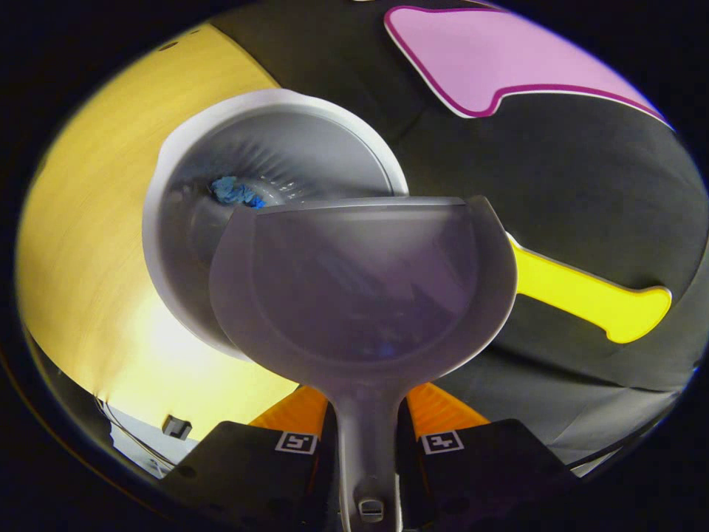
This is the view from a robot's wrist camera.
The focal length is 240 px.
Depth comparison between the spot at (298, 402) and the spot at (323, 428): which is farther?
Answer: The spot at (298, 402).
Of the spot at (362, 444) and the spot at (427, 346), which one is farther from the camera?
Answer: The spot at (427, 346).
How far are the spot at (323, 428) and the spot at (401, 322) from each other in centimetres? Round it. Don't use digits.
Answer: Ten centimetres.
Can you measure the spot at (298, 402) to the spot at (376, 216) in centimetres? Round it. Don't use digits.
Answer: Fifteen centimetres.
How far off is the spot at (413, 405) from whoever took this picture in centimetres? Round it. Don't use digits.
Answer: Nine centimetres.
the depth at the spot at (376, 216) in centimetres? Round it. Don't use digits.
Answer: Eighteen centimetres.
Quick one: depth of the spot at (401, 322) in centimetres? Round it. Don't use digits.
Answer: Sixteen centimetres.
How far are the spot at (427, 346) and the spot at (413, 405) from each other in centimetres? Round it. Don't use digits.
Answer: Six centimetres.
